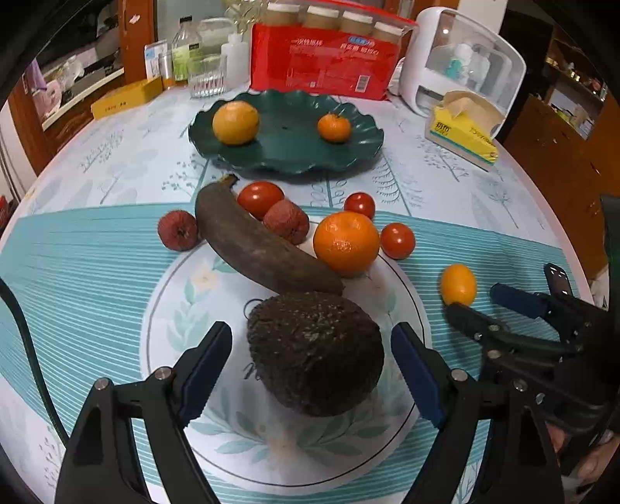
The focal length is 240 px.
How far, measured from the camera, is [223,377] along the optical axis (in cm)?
12.4

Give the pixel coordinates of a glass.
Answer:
(207, 76)

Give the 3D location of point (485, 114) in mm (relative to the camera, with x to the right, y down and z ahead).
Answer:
(313, -262, 271)

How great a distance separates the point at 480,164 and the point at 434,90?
0.179 metres

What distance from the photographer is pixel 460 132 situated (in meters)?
0.291

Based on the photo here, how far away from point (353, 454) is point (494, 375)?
91 millimetres

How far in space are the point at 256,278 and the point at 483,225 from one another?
26.5cm

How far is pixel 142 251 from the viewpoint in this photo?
162 mm

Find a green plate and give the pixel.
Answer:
[286, 154]

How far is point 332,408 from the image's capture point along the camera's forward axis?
87mm

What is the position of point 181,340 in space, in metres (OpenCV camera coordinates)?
(-0.082, 0.050, 0.132)

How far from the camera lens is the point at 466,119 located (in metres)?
0.286

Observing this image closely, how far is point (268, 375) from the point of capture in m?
0.094

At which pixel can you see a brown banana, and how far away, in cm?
[259,248], 13.9 cm

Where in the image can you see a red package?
[325, 58]

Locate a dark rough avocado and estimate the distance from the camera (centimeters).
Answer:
(316, 353), 8.3 centimeters

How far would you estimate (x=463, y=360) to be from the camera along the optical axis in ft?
0.469

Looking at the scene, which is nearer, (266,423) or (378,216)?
(266,423)

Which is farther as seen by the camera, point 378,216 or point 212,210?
point 378,216

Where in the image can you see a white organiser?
(460, 65)

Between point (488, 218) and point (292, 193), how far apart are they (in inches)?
9.87

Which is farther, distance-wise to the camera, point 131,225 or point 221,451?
point 131,225

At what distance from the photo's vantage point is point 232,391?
0.395 feet
